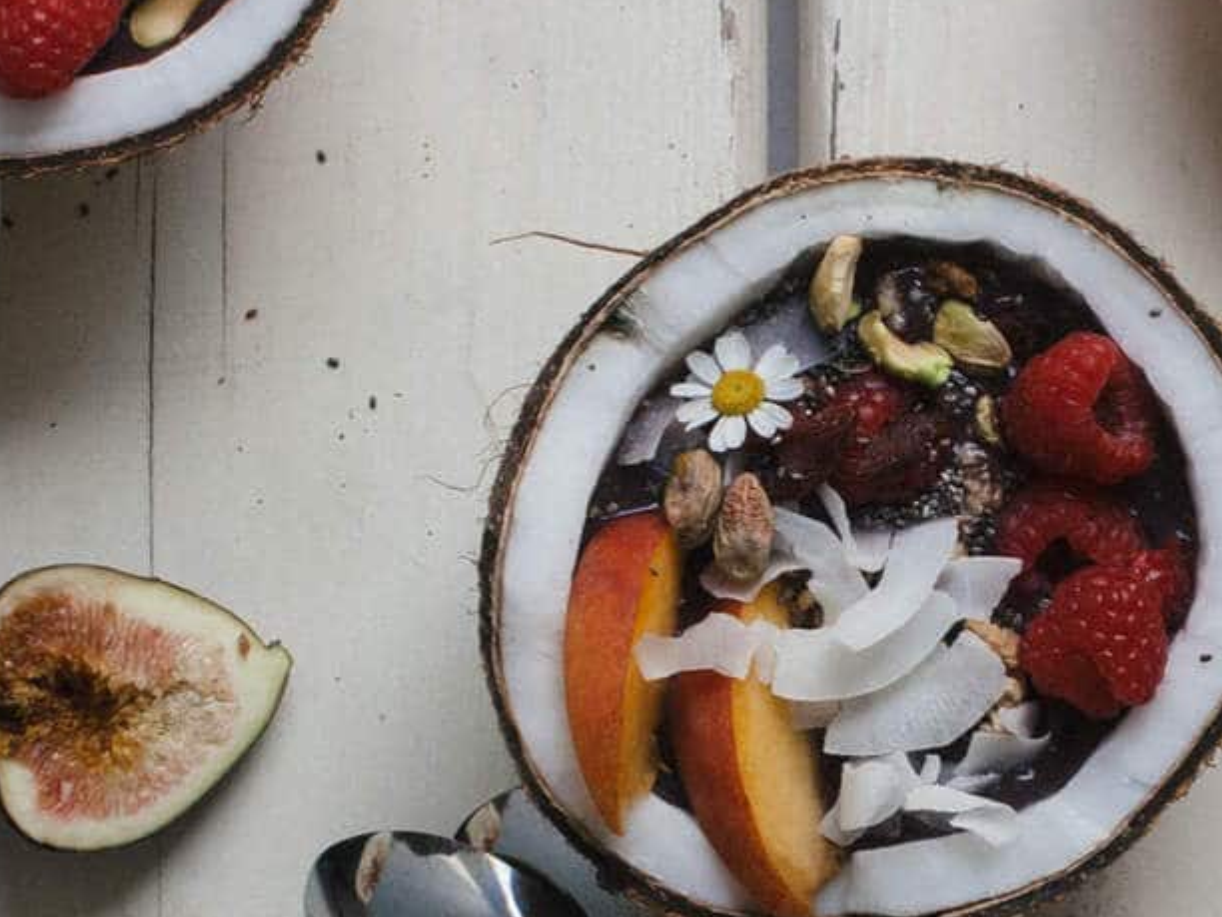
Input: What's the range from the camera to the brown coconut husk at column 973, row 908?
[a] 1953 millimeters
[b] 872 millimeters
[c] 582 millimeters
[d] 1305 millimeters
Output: [c] 582 millimeters
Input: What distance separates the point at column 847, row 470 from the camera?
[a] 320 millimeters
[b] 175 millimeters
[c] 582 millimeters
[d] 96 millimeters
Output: [c] 582 millimeters
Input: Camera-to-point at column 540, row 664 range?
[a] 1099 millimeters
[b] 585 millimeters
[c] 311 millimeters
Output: [b] 585 millimeters
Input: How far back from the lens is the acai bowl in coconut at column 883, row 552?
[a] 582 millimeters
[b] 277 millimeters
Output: [a] 582 millimeters
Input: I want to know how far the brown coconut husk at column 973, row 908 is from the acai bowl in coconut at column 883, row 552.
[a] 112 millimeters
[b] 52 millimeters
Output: [b] 52 millimeters
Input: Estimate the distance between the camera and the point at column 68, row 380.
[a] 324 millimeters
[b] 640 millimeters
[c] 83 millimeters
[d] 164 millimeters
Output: [b] 640 millimeters
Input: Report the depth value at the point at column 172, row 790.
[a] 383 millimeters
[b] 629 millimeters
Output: [b] 629 millimeters
